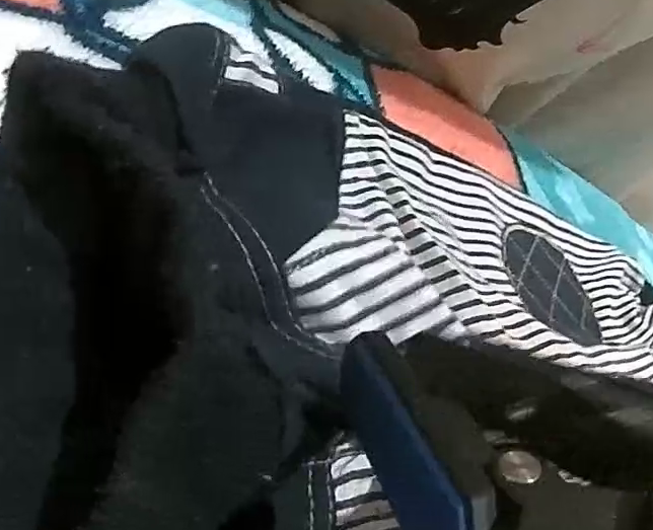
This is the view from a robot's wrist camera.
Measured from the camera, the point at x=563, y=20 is 11.4in away.
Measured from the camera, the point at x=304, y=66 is 10.1in away.
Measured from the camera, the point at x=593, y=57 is 13.6in away.
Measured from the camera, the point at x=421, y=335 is 6.4in away.
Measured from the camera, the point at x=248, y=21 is 9.8in away.
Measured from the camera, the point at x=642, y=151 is 21.1in away.
